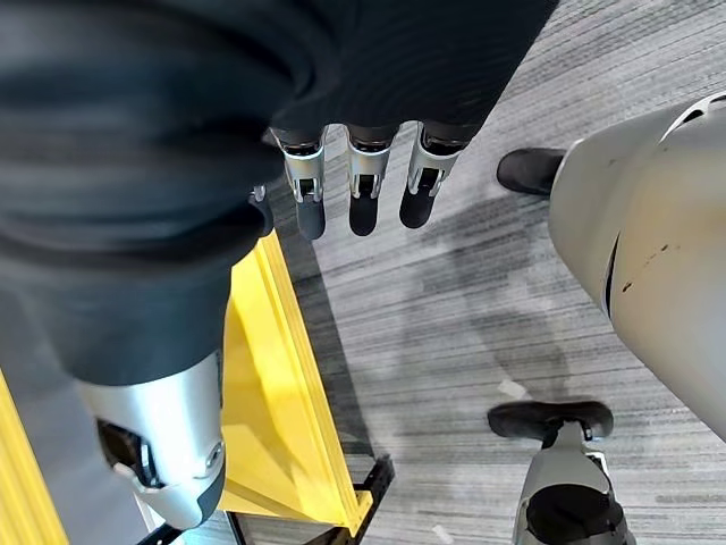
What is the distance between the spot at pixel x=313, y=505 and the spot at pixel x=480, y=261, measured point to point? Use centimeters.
About 47.3 cm apart.
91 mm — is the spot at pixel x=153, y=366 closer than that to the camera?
Yep
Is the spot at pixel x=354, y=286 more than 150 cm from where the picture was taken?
Nope
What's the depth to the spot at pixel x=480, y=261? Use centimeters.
Depth: 57.5 cm.
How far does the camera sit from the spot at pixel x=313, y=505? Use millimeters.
Somewhere near 574 mm.
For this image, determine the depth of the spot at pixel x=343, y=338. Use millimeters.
About 707 mm from the camera.
